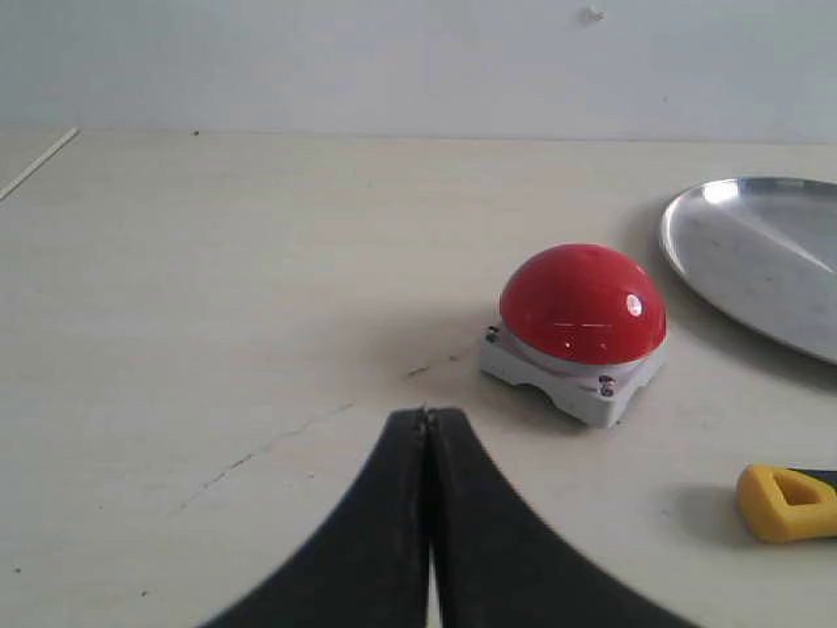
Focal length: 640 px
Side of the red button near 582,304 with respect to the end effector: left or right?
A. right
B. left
A
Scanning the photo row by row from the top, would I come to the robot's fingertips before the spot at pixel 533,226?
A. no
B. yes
A
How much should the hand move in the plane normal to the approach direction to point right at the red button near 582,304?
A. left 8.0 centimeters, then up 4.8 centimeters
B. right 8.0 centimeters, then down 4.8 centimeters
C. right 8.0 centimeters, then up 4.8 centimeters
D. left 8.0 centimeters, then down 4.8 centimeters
B
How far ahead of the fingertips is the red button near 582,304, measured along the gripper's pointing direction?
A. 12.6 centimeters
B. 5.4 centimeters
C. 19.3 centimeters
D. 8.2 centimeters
C
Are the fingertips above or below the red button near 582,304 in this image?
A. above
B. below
B
